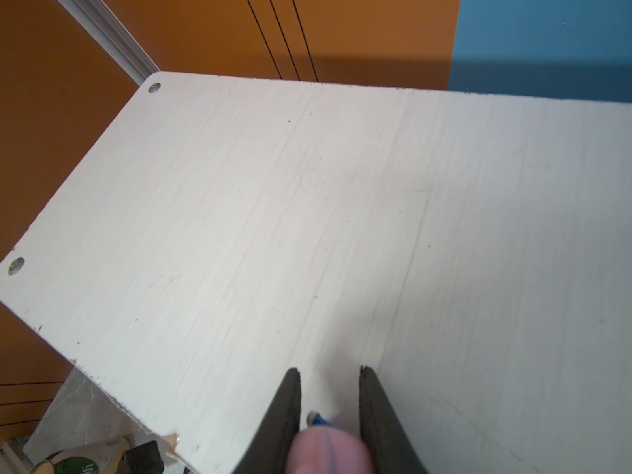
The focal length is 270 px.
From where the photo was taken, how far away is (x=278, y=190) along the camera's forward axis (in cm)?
15.1

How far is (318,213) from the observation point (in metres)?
0.137

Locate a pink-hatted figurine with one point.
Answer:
(328, 446)

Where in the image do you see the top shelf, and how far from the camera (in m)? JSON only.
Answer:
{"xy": [369, 205], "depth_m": 0.130}

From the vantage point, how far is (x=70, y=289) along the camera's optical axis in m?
0.168

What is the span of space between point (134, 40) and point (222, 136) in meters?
0.549

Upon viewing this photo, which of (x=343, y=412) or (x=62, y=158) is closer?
(x=343, y=412)

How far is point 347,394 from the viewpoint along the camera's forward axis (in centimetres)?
10.2

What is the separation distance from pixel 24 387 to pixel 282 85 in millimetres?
778

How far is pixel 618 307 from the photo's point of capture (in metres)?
0.086

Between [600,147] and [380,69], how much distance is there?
324 millimetres

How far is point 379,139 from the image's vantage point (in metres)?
0.143

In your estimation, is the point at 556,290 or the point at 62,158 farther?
the point at 62,158

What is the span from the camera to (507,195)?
0.111m

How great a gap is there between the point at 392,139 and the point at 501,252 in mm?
74

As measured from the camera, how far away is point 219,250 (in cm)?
14.7

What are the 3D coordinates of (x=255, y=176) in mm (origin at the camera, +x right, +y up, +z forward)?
(-35, 34, 160)

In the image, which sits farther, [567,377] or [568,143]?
[568,143]

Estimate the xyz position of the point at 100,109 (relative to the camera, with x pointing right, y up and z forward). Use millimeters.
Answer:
(-432, 240, 554)
